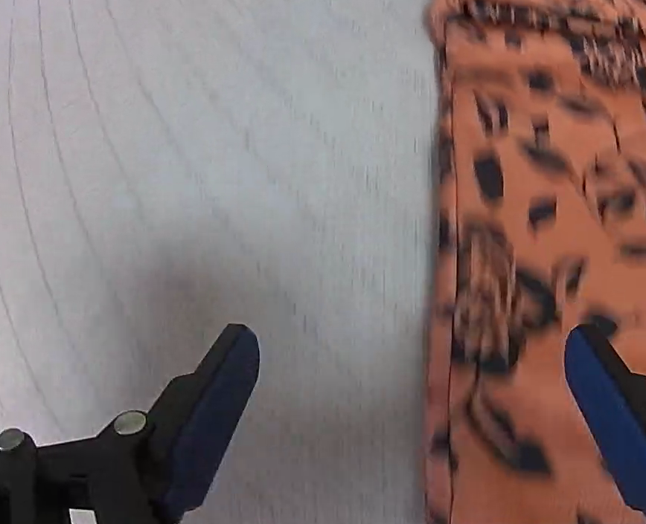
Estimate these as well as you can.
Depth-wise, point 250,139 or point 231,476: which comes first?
point 231,476
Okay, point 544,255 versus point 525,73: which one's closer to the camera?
point 544,255
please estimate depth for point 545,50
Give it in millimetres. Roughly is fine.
approx. 234 mm
